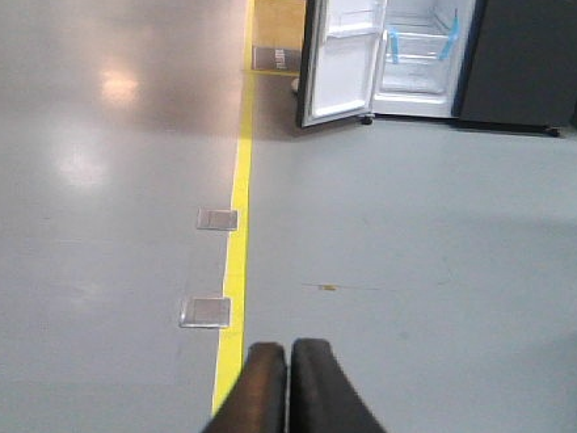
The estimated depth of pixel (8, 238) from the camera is 1.77 m.
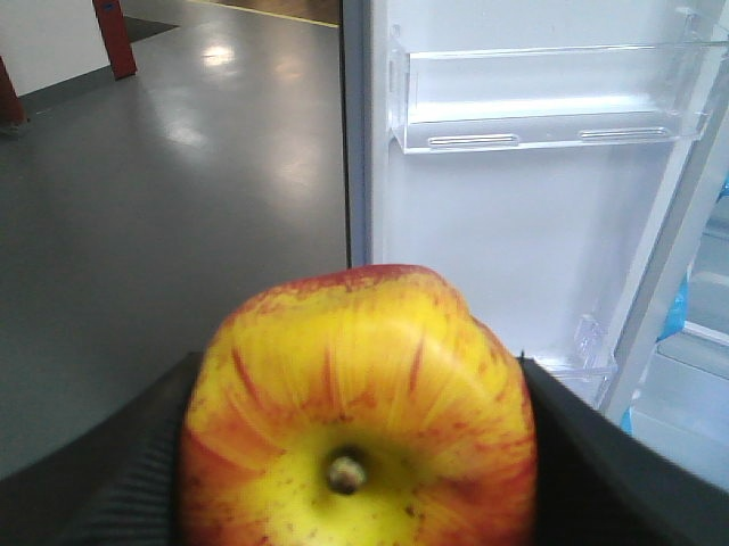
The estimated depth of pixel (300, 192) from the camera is 2.53 m.
